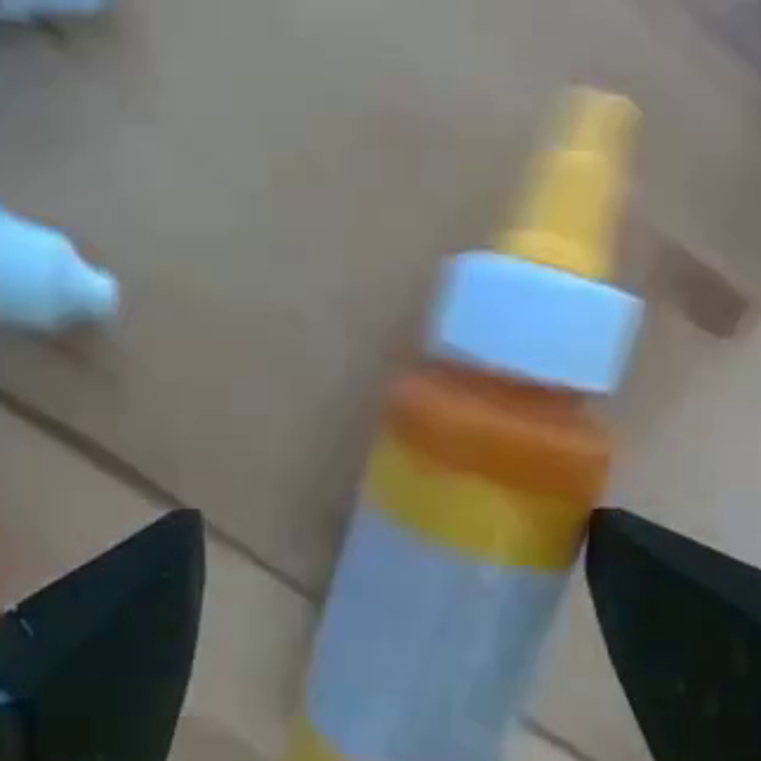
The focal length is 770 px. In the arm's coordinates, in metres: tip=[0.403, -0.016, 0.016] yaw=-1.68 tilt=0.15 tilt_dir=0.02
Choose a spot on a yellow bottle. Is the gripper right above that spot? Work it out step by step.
Yellow bottle: pixel (477, 566)
Spot straight below the gripper: (415, 553)
Offset right in the image: about 0.009 m
Offset up in the image: about 0.000 m
Image right, in the arm's axes = (cos(yaw), sin(yaw)) = (cos(-1.68), sin(-1.68)) = (-0.109, -0.994)
Image up, in the arm's axes = (-sin(yaw), cos(yaw)) = (0.994, -0.109)
Move = offset right * image right + offset up * image up = 0.009 * (-0.109, -0.994) + 0.000 * (0.994, -0.109) = (-0.001, -0.009) m
New position = tip + move = (0.403, -0.016) + (-0.001, -0.009) = (0.402, -0.025) m
Length of the move = sqrt((-0.001)^2 + (-0.009)^2) = 0.009 m
Lined up (within 0.02 m)? 0.009 < 0.02, so yes
